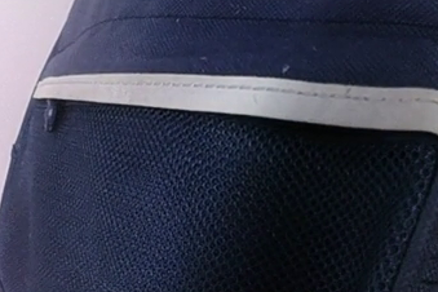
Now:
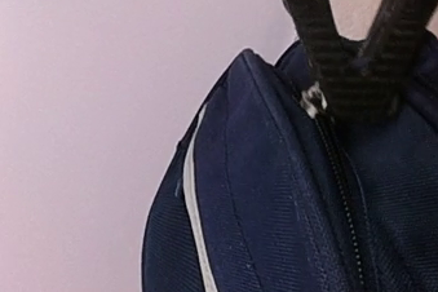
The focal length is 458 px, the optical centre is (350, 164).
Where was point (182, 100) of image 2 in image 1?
hidden
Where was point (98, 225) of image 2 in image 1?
out of view
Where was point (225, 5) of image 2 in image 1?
out of view
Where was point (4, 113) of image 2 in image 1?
out of view
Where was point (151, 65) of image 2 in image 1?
out of view
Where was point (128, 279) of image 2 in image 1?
out of view
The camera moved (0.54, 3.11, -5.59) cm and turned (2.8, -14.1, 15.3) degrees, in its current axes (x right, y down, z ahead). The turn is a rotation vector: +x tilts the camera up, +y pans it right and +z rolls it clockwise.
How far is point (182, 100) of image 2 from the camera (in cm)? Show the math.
Match in image 1: hidden, so can't triangulate
Depth by eye ≈ 59.0 cm
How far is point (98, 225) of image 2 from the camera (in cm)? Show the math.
Match in image 1: out of view, so can't triangulate
Depth by eye ≈ 51.5 cm
